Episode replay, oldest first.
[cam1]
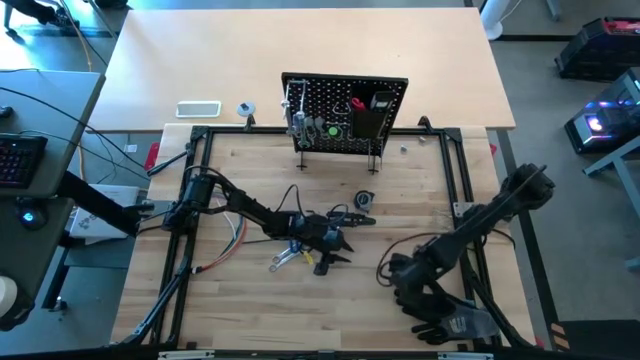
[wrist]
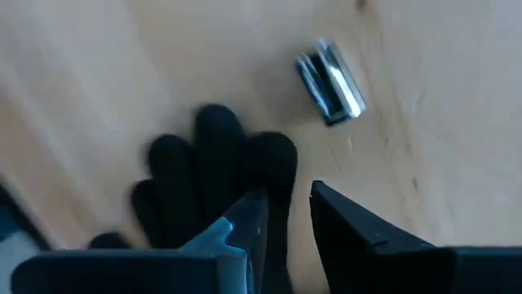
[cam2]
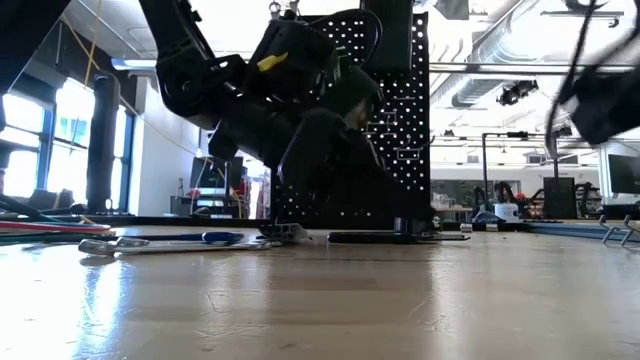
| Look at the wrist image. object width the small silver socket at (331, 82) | 17 mm. |
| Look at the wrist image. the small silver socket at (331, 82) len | 28 mm. |
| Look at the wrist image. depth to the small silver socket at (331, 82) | 95 mm. |
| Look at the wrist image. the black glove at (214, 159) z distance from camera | 109 mm. |
